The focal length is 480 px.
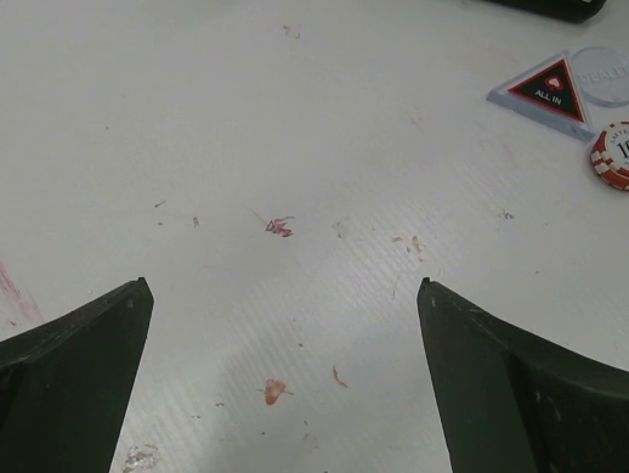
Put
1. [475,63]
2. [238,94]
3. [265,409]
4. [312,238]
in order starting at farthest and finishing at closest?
[475,63]
[238,94]
[312,238]
[265,409]

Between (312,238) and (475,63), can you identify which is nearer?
(312,238)

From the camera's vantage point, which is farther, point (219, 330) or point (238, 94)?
point (238, 94)

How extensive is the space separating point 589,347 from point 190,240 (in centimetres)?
23.1

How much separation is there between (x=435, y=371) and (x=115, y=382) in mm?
86

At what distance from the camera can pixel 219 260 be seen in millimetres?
270

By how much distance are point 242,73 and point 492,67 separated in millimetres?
174

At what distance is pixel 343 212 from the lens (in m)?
0.285

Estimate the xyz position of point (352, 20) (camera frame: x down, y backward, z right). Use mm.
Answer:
(-157, -343, 28)

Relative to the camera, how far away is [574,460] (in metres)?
0.066

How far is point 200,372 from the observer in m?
0.246

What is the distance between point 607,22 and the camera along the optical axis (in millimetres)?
355

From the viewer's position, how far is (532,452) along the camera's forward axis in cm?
7.7

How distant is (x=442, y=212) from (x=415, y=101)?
3.22 inches

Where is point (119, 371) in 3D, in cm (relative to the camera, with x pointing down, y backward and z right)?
(3.6, -12.5, -5.2)

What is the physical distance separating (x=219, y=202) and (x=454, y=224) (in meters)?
0.142

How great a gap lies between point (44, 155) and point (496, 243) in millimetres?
280

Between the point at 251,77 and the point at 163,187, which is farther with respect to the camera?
the point at 251,77

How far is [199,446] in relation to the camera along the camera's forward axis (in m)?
0.233

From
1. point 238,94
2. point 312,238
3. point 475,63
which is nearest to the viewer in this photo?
point 312,238

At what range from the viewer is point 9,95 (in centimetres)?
30.4

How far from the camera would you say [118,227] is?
273mm

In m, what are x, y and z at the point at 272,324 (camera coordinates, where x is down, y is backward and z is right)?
(0.047, -0.258, -0.023)
